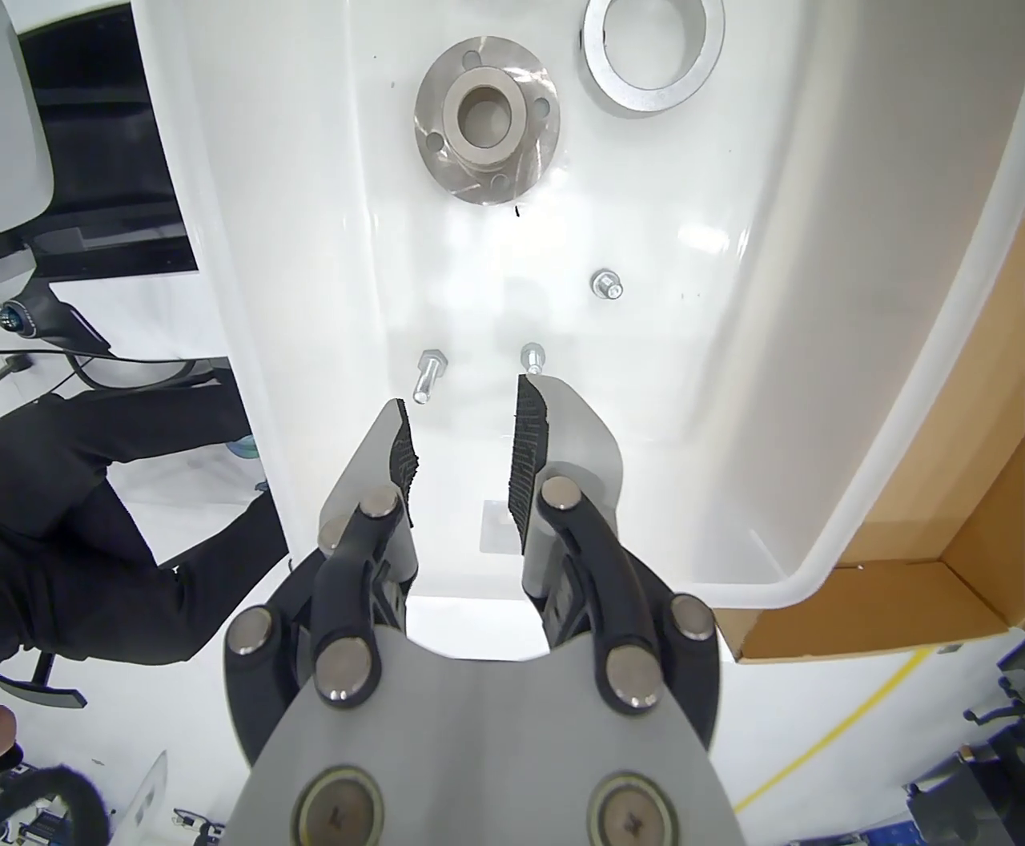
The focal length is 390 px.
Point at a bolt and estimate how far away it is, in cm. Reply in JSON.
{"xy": [425, 374], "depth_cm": 20.4}
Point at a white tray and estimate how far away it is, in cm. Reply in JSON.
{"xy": [840, 522], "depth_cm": 12.3}
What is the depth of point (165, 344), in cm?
58.0
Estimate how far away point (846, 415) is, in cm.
12.2
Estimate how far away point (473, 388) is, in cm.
21.2
